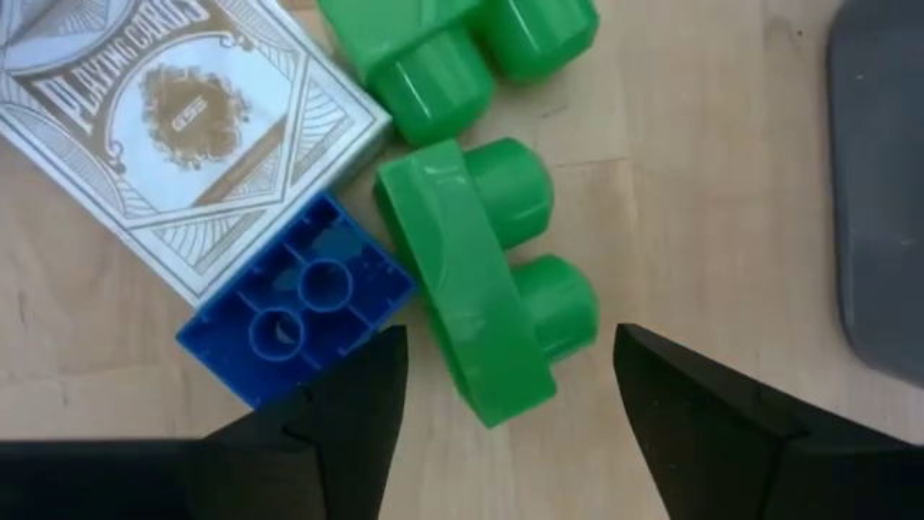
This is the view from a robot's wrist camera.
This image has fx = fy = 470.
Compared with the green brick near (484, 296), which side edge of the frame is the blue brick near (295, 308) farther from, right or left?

right

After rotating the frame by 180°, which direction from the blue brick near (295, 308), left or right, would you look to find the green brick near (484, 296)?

left

